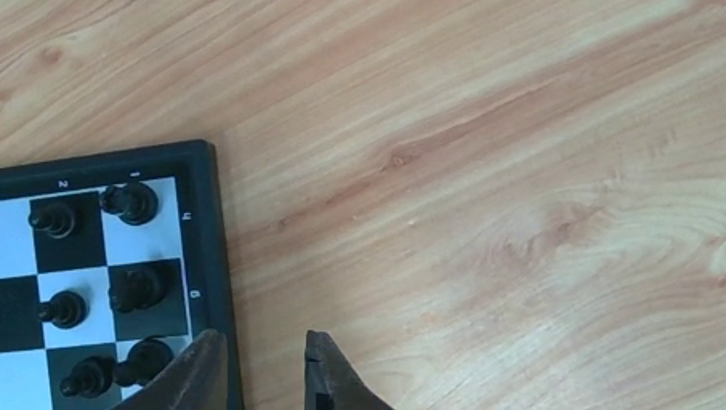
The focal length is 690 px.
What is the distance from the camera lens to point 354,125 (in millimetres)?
289

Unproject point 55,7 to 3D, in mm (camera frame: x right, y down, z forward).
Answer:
(-136, -88, 299)

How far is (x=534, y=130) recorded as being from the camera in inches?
11.24

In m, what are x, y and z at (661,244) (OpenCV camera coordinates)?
(0.115, 0.016, 0.280)

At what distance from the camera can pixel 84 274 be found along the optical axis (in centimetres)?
27.4

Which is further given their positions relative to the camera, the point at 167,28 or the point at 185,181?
the point at 167,28

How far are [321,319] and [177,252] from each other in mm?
66

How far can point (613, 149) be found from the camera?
28.3 cm

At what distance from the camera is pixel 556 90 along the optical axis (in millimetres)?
286

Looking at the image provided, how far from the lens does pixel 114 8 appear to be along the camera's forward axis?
0.297 meters

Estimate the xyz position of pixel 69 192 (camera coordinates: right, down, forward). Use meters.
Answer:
(-0.122, -0.005, 0.277)

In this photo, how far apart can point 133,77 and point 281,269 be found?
0.105m

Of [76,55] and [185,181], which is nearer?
[185,181]

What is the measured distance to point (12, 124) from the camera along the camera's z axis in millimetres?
297

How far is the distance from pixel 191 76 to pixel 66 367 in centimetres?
13.4

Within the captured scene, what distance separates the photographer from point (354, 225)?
287 mm

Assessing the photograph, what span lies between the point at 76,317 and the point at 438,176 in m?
0.158

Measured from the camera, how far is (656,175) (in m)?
0.282

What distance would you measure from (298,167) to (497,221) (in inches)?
3.30

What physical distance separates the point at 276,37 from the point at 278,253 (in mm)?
91
